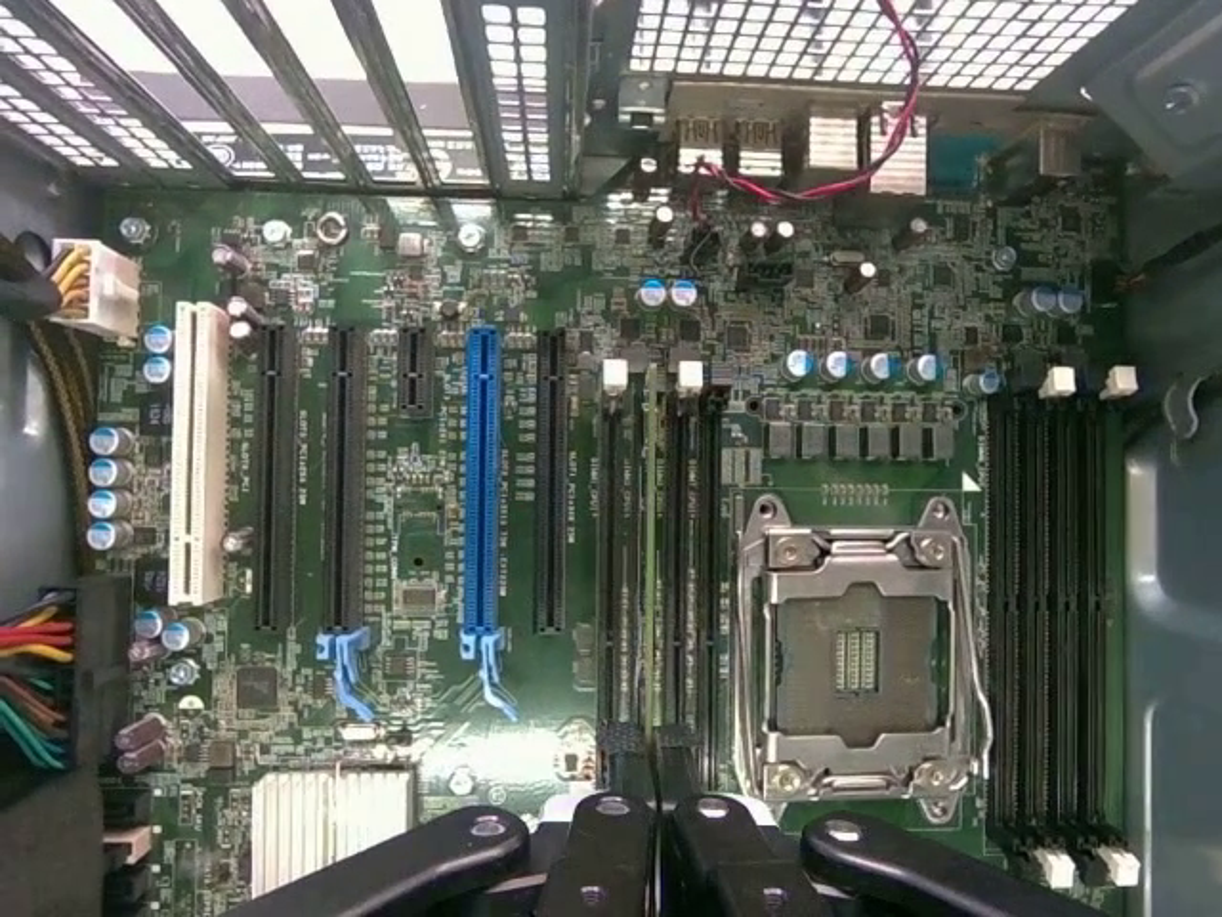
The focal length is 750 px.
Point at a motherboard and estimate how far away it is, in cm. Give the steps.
Location: (503, 486)
Endpoints: (98, 554), (1119, 544)
Size in pixels = sqrt((1119 - 98)^2 + (554 - 544)^2) = 1021 px
True size: about 32.2 cm
Distance from the camera = focal length * true size / size in pixels = 750 * 32.2 / 1021 = 23.7 cm
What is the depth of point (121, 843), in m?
0.215
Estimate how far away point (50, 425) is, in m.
0.215
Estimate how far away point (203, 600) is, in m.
0.212
